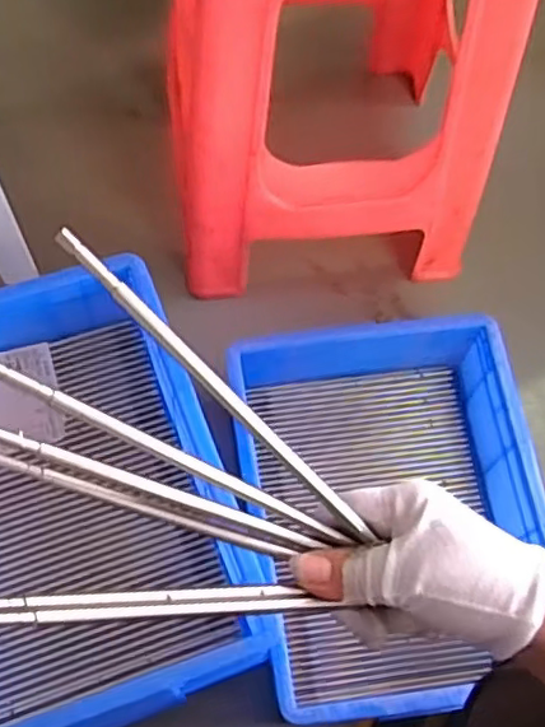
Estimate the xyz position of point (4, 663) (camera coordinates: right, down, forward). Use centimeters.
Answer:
(-24.9, 27.7, 64.8)

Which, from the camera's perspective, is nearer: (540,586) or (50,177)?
(540,586)

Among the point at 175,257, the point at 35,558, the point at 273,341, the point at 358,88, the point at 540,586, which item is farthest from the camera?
the point at 358,88

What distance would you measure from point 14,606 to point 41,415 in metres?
0.512

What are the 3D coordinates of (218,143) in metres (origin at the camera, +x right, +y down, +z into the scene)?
(-0.055, -0.210, 0.789)

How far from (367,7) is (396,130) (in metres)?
0.161

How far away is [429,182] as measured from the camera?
0.861 m

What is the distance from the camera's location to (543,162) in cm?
119.3

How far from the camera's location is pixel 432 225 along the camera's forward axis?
3.007 feet

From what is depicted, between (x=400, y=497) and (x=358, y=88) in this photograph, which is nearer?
(x=400, y=497)

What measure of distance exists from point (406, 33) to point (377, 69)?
2.69 inches

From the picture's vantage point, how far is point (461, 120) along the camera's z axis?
792mm

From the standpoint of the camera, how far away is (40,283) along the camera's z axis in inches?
29.13

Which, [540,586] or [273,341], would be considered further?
[273,341]

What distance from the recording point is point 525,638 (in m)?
0.320

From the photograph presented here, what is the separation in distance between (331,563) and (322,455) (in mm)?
526

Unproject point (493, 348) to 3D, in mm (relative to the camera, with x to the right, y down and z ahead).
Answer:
(239, -11, 838)

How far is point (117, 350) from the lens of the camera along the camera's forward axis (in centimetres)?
79.4

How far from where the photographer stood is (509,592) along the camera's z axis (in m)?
0.316

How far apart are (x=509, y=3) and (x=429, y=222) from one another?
24.8 cm

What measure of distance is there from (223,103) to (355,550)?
529 mm

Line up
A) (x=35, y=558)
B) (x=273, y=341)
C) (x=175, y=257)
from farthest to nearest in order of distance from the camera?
(x=175, y=257) → (x=273, y=341) → (x=35, y=558)

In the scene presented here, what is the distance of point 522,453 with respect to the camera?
2.574 ft
